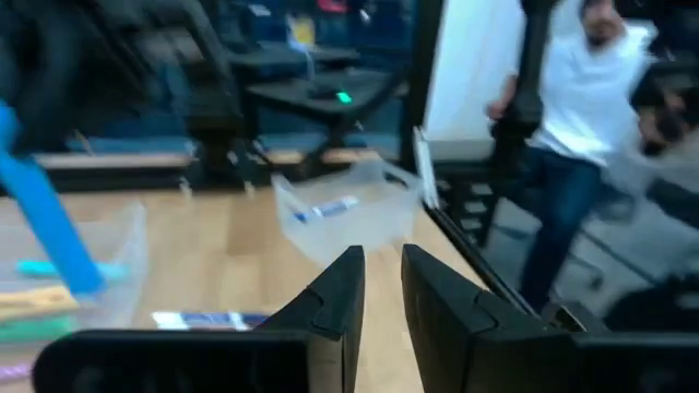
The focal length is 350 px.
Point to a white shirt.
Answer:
(584,109)

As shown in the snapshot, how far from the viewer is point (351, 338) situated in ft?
0.210

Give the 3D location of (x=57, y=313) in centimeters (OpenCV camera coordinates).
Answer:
(-29.9, 11.5, 35.4)

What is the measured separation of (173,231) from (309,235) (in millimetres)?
215

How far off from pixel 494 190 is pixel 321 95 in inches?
23.08

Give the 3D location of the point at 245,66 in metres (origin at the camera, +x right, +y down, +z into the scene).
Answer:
(-0.356, -0.444, 1.168)

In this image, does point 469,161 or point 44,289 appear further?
point 469,161

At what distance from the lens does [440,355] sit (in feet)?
0.238

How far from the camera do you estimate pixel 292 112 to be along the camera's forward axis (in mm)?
1058

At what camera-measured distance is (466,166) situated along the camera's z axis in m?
0.786

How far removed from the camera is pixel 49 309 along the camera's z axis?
354 millimetres

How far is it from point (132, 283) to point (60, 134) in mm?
231

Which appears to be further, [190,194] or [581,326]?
[190,194]

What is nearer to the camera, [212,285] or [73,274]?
[73,274]

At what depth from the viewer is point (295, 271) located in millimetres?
461

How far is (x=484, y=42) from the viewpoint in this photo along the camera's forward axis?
117.24 inches

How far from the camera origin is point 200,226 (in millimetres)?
535

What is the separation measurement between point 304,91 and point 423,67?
0.581 meters
